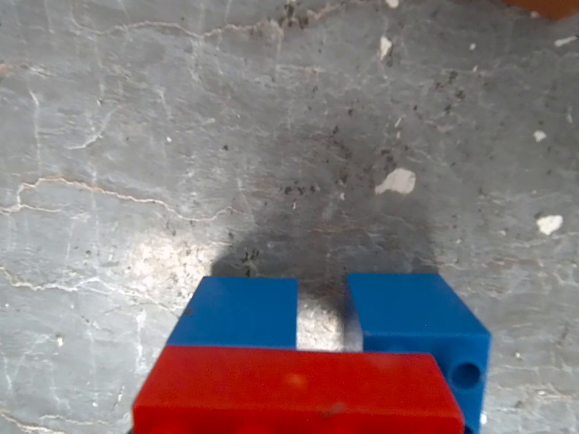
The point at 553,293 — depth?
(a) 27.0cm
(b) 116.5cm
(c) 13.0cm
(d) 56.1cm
c
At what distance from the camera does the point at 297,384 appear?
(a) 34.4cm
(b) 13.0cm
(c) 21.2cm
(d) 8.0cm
d
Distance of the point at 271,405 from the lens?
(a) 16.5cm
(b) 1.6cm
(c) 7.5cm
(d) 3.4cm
c
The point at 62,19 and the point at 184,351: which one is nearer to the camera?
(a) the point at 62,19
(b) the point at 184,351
b
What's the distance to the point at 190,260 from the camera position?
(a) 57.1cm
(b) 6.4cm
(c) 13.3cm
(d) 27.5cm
c
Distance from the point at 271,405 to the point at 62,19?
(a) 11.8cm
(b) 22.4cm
a
